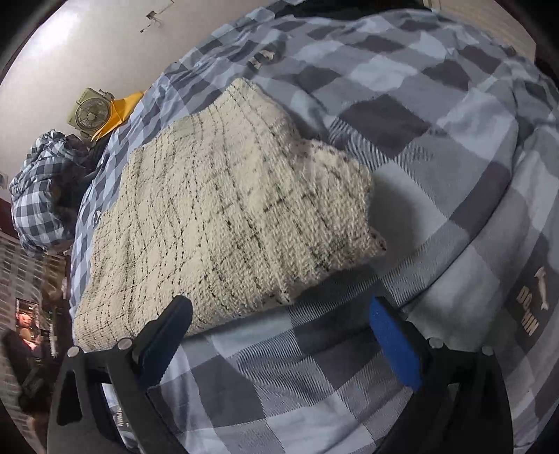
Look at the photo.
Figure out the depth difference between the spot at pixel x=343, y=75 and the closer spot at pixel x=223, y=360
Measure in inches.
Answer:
~2.2 in
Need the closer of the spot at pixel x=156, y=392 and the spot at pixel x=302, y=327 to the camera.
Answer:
the spot at pixel x=302, y=327
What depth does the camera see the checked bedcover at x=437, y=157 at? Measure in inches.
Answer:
~6.3 in
